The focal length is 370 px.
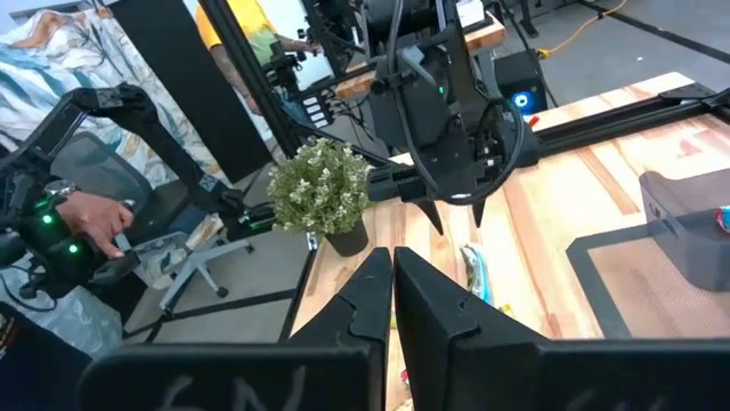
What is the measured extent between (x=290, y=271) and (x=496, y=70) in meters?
1.669

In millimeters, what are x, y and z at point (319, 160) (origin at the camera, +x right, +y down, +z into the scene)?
(-66, -65, 583)

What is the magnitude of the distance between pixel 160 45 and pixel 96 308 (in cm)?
205.8

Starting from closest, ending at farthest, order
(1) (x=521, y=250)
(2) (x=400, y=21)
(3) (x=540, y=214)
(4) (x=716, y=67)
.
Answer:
(2) (x=400, y=21) → (1) (x=521, y=250) → (3) (x=540, y=214) → (4) (x=716, y=67)

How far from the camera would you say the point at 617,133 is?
0.660m

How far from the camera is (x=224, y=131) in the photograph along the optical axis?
338.3 cm

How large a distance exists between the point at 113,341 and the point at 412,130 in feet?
8.456

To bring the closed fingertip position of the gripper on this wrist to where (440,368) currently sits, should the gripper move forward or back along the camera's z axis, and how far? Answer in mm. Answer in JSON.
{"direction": "back", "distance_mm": 42}

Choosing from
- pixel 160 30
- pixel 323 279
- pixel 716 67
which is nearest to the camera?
pixel 323 279

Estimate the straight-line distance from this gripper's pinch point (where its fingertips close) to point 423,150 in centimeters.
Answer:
23.4

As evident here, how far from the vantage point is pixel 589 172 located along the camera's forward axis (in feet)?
2.030

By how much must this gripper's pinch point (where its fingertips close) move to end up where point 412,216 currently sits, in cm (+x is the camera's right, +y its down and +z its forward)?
(8.6, 0.9, 61.2)

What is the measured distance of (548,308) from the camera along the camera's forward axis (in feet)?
1.488

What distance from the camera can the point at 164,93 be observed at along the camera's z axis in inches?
121.23

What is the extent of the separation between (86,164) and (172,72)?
126.5 centimetres

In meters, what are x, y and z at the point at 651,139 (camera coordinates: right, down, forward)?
(0.491, -0.105, 0.622)

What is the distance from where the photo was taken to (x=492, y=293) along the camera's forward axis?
50.4 centimetres

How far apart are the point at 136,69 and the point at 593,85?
11.216ft

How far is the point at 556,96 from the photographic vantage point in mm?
2695

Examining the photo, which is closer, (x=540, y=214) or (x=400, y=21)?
(x=400, y=21)

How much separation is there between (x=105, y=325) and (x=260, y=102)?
218.9 centimetres

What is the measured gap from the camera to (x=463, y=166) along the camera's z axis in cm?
33.5

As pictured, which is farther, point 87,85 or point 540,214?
point 87,85

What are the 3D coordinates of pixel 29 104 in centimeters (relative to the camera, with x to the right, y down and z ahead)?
(-192.9, -56.4, 212.7)

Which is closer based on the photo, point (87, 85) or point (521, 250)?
point (521, 250)

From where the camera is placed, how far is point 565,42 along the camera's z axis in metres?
3.399

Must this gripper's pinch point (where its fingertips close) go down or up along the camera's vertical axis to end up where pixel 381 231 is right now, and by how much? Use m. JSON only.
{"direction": "down", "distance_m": 0.038}
